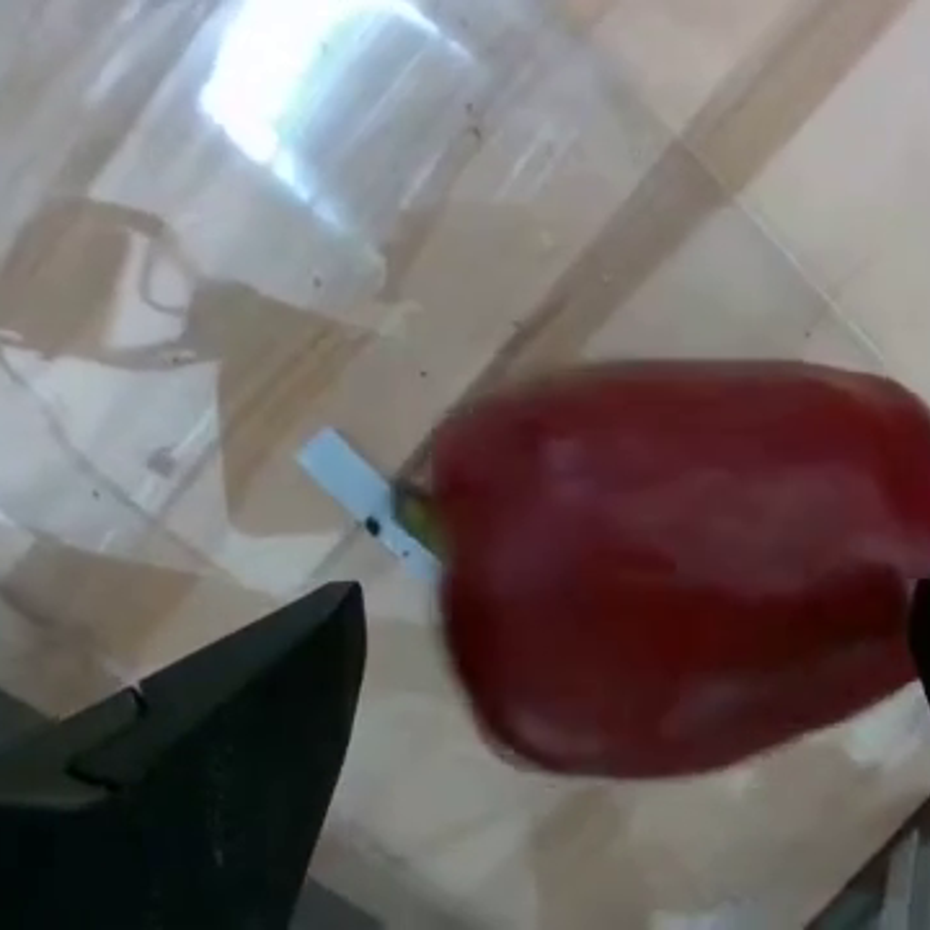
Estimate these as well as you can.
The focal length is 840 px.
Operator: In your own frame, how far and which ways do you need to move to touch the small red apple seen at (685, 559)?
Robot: You'd move 6 mm right, 6 mm up and 6 mm forward.
